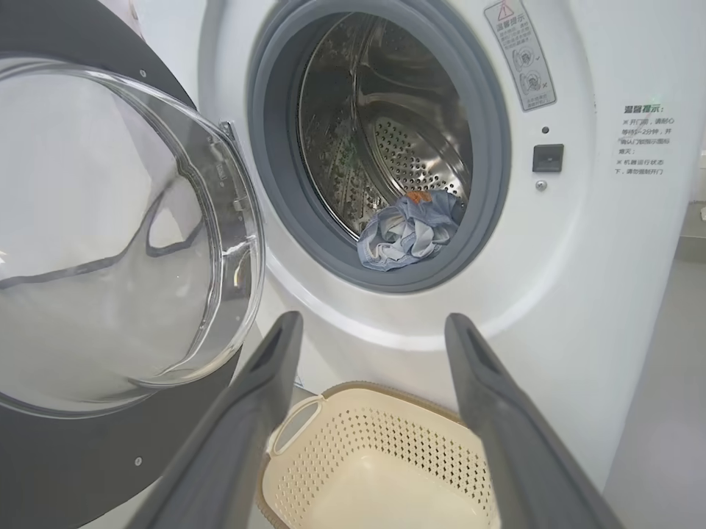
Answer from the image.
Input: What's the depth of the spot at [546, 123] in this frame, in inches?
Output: 11.3 inches
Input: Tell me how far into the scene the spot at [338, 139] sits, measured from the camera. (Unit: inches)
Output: 30.4 inches
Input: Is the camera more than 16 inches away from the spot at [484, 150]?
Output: no
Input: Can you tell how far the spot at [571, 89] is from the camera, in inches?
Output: 10.5 inches
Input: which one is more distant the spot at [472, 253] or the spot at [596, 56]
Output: the spot at [472, 253]
